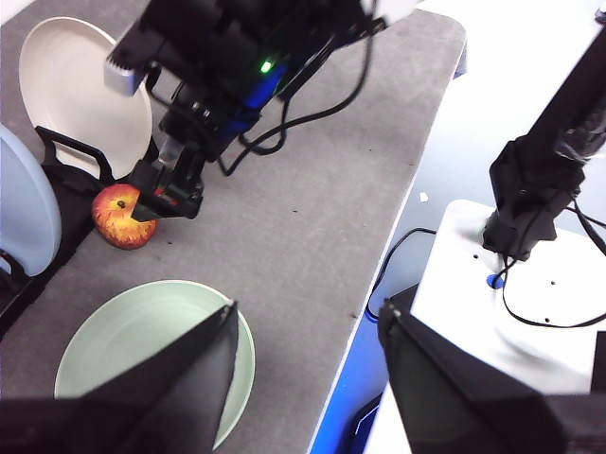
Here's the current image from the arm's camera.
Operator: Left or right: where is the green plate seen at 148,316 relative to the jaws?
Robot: left
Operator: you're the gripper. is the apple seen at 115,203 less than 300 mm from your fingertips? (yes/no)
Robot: no
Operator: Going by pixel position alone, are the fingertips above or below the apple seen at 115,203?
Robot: below
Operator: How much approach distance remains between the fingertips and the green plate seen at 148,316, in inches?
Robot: 12.7 in
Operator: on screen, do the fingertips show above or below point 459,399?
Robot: above
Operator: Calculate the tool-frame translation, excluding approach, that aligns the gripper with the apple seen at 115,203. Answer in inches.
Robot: 9.0 in left, 3.1 in down
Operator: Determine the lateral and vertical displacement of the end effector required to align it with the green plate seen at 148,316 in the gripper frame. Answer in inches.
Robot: 7.3 in left, 7.7 in down
